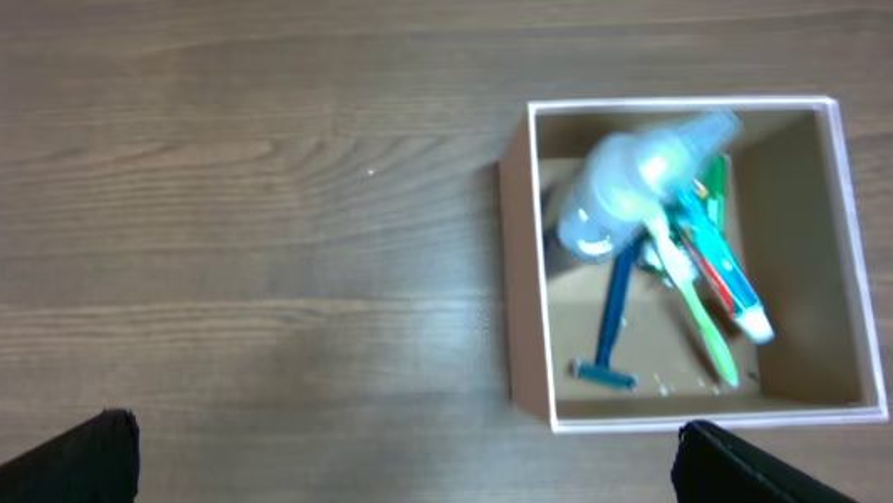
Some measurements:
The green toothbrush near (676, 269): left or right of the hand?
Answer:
right
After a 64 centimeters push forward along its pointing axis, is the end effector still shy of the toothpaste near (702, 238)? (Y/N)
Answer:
N
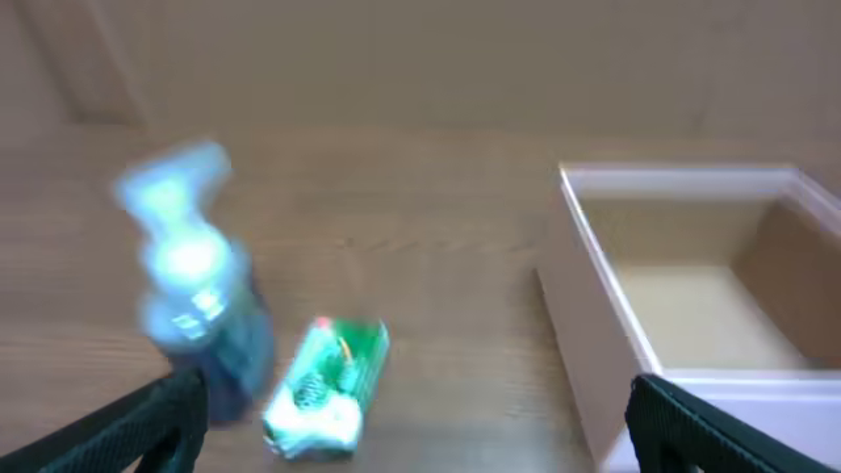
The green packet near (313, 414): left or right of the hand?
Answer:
left
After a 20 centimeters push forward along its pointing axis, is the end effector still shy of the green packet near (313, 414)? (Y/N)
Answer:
N
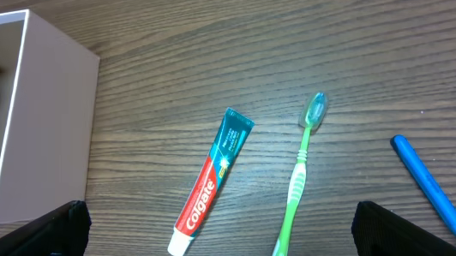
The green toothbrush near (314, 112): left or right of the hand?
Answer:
right
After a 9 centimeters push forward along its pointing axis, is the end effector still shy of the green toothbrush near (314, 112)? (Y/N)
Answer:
Y
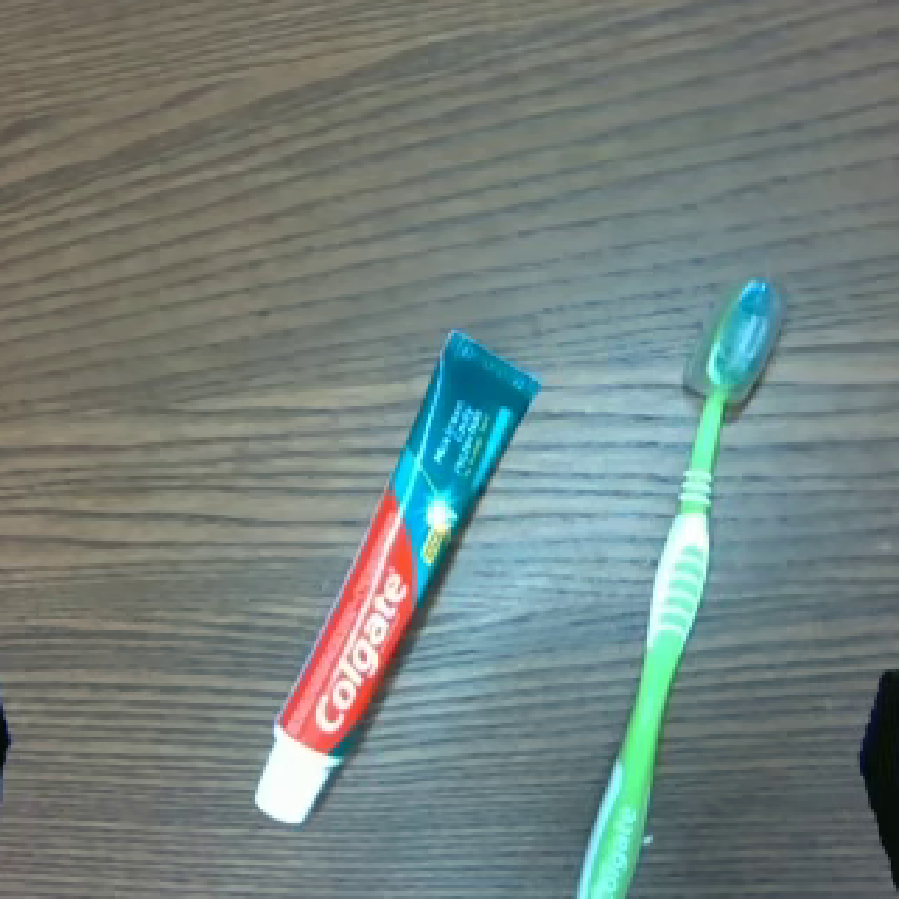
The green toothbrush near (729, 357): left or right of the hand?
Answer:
right
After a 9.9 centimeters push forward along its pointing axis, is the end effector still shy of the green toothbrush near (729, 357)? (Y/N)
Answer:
Y
